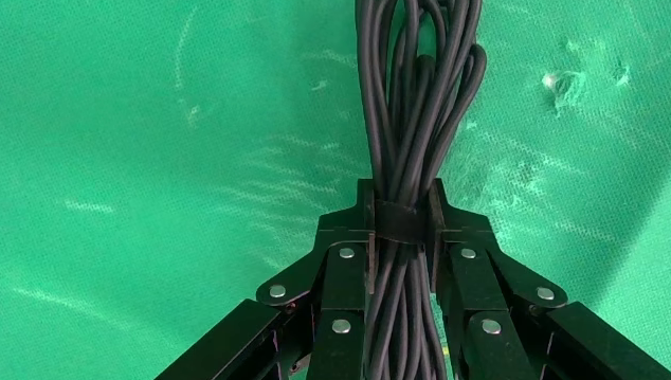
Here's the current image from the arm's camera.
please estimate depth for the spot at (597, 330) about 91mm
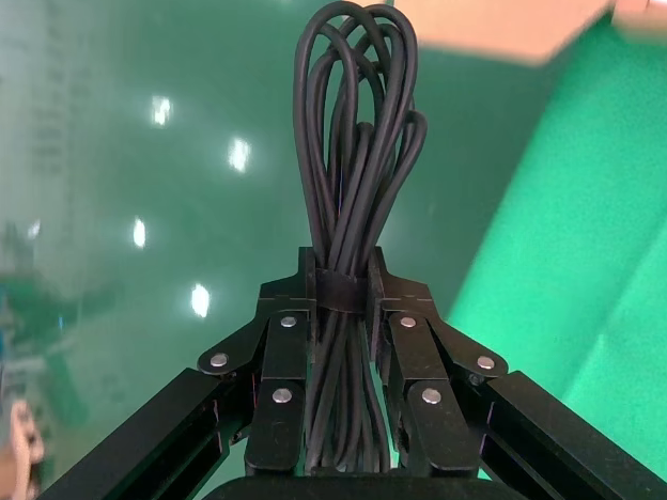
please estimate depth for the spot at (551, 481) about 89mm
